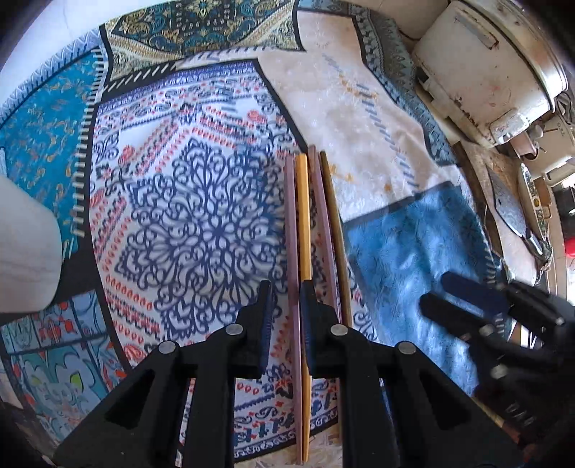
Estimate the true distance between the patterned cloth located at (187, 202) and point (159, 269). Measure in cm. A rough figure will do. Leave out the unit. 5
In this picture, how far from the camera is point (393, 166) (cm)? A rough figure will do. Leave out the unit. 19
